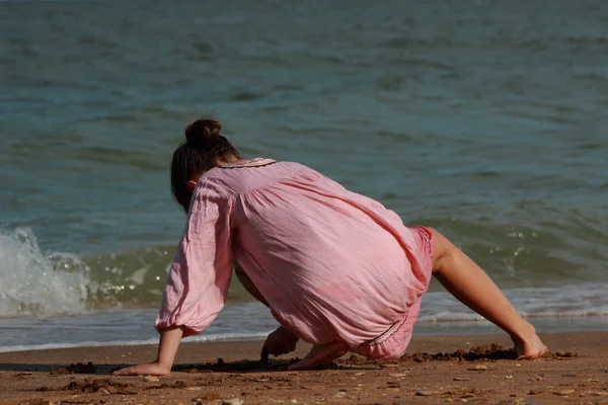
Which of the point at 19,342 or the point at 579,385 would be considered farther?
the point at 19,342

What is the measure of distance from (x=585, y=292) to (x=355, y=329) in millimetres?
5549

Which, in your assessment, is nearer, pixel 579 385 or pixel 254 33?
pixel 579 385

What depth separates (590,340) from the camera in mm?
8570

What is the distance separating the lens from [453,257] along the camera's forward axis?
6738mm

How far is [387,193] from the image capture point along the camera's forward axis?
1695cm

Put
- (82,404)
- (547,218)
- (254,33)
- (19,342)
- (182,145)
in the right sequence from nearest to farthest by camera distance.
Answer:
(82,404) → (182,145) → (19,342) → (547,218) → (254,33)

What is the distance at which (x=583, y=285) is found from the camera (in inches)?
482

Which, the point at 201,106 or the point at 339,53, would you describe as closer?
the point at 201,106

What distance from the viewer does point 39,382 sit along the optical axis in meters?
6.32

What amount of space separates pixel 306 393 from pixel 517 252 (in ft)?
28.0

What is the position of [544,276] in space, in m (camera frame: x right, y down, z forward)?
(1.53, 0.47, 12.98)

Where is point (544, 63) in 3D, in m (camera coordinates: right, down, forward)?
(3.76, -2.18, 31.92)

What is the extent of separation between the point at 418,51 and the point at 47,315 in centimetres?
2311

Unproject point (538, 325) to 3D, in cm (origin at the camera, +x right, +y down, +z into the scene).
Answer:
(111, 58, 969)

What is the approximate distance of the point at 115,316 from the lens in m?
11.0

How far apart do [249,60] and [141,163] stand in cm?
1270

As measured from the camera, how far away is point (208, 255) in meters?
6.36

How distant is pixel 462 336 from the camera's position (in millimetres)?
9070

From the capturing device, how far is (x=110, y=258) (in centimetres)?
1343

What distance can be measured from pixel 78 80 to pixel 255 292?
21428 mm

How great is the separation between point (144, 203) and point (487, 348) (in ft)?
29.9

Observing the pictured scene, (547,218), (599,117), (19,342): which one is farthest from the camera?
(599,117)
